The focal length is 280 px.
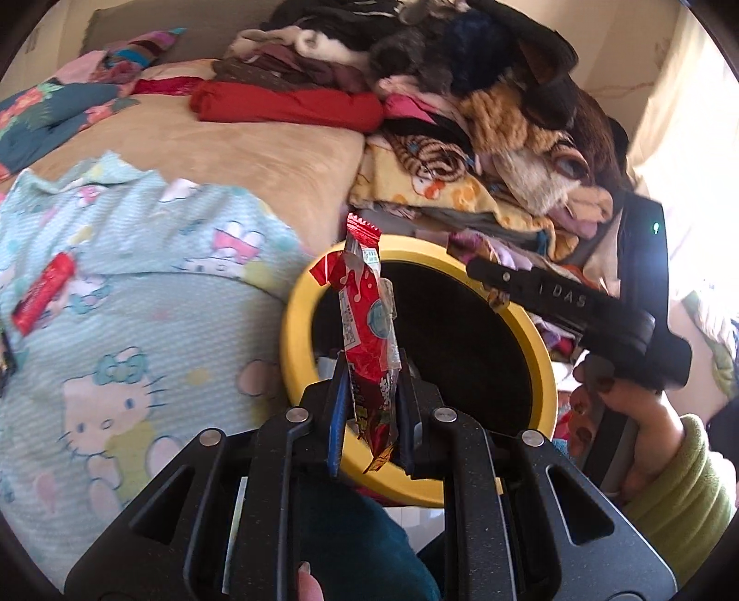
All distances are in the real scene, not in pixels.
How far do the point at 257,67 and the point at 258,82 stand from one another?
6.6cm

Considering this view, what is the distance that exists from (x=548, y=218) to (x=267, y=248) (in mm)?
861

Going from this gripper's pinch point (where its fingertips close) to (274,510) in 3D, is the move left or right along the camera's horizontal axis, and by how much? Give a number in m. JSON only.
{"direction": "left", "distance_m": 0.019}

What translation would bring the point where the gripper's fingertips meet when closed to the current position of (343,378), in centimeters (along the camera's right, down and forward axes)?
(-0.9, -0.5, -3.4)

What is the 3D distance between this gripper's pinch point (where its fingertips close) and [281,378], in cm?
12.3

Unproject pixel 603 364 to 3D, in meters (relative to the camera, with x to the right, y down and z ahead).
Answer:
(0.155, 0.046, 0.136)

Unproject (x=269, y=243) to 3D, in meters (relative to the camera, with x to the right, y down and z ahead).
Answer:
(-0.104, -0.053, 0.283)

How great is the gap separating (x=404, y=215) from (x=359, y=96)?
38.7 cm

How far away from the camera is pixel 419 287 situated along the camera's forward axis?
0.34 meters

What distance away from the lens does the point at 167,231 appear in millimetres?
235

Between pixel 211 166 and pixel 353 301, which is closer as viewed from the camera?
pixel 353 301

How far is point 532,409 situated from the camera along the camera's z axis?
23.5 cm

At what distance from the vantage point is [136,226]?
22.7 cm

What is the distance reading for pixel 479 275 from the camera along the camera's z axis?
0.21 meters

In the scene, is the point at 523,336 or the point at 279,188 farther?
the point at 279,188

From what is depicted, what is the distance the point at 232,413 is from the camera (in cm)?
17.5

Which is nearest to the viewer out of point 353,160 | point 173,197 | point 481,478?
point 481,478

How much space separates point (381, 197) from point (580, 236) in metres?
0.70

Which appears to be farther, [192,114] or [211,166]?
[192,114]

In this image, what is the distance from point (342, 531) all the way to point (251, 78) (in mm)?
874

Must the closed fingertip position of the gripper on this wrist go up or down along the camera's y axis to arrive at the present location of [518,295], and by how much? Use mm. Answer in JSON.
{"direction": "up", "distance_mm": 34}

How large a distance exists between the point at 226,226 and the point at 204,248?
0.107ft

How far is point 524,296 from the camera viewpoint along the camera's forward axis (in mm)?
157

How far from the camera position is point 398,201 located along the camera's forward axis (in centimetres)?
75.6

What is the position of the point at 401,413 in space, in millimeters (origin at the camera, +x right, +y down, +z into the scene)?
(10, 39, 86)

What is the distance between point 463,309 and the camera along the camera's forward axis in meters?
0.34

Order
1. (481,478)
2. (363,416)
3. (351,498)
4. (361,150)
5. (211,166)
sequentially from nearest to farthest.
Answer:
(481,478) < (363,416) < (351,498) < (211,166) < (361,150)
